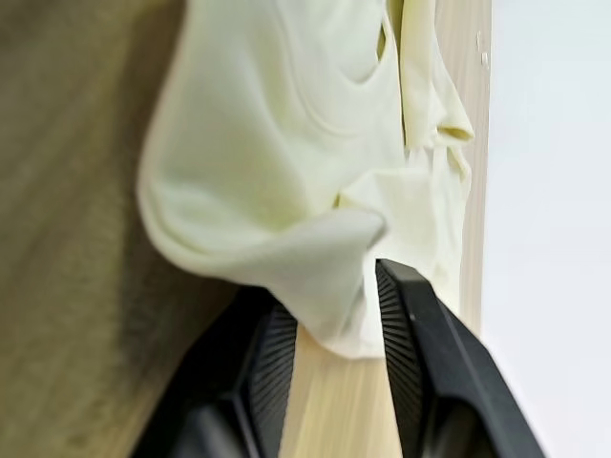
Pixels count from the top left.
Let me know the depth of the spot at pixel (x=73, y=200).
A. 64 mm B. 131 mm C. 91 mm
A
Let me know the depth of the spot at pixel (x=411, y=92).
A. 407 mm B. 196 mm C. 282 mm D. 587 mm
B
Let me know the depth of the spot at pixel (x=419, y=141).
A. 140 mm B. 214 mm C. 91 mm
B
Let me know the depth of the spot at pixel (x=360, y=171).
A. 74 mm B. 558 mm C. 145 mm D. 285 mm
C
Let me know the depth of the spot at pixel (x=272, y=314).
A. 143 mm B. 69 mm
B
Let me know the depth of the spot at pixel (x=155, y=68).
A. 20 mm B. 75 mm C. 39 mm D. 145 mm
B
